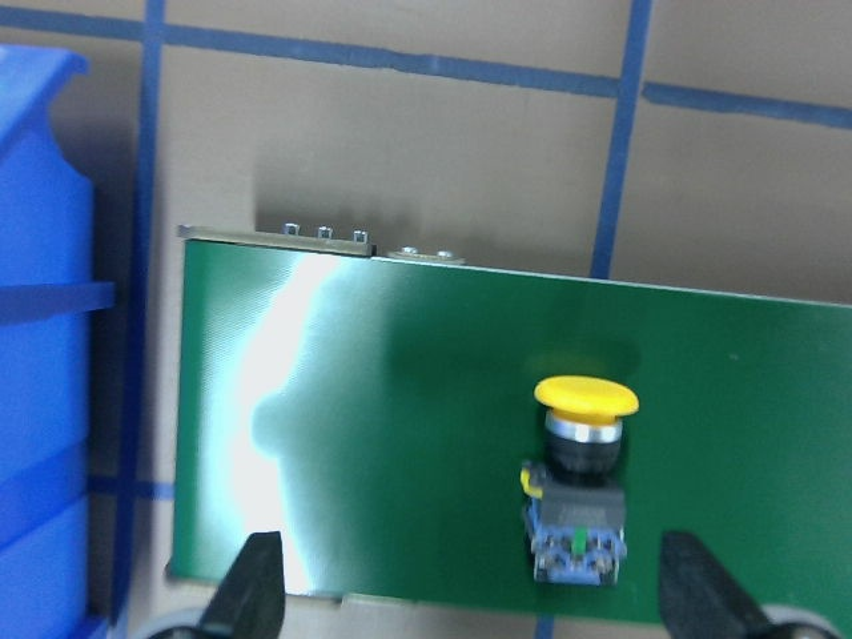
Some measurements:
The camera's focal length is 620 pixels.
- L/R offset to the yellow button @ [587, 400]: 50 millimetres to the right.
